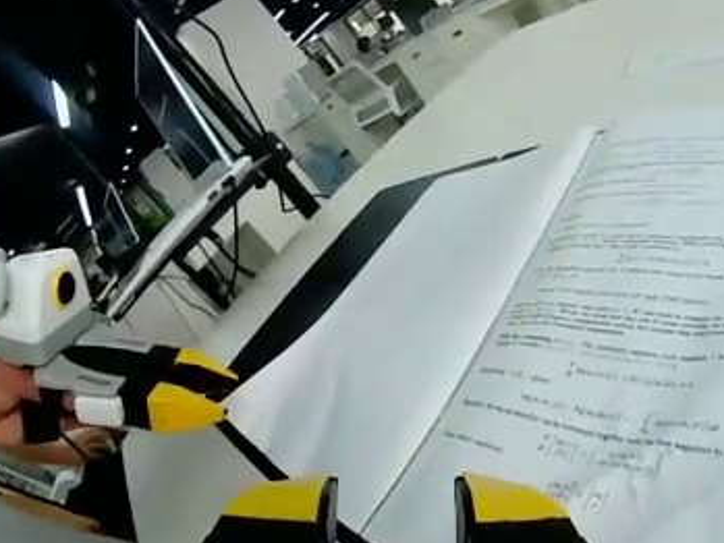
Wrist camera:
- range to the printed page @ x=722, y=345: 11 cm
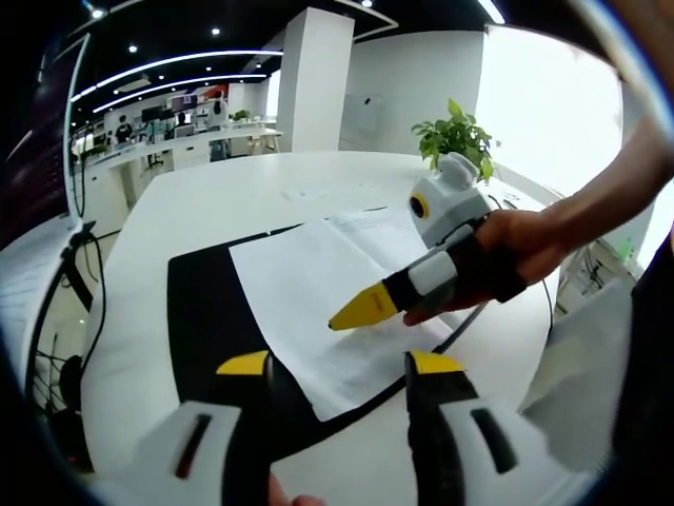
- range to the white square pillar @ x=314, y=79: 215 cm
